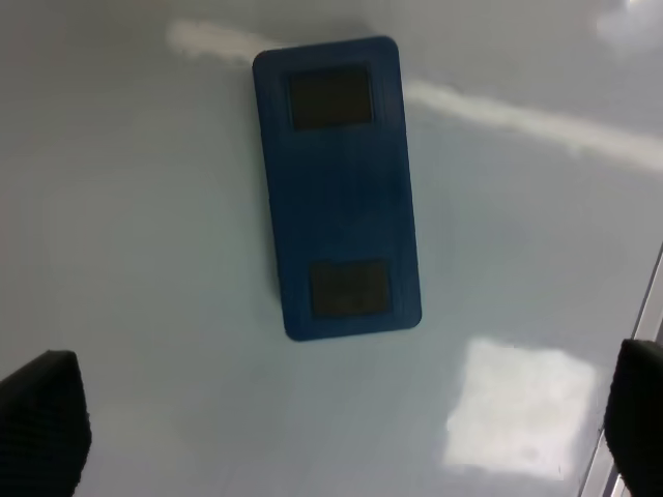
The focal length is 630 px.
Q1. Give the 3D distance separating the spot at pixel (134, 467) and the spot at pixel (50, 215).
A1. roughly 4.5 inches

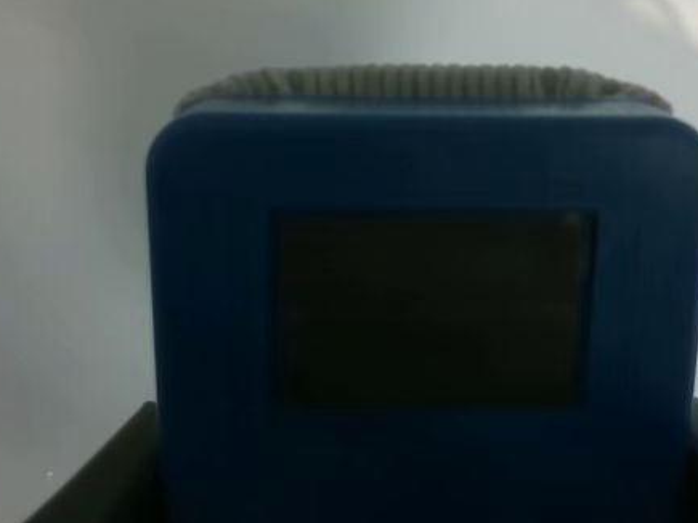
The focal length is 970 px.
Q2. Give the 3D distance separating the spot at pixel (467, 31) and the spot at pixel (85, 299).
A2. roughly 4.7 inches

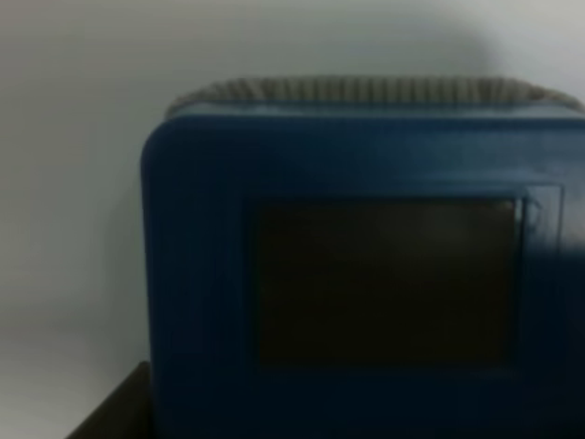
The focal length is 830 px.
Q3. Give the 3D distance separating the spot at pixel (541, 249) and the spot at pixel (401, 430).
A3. roughly 1.2 inches

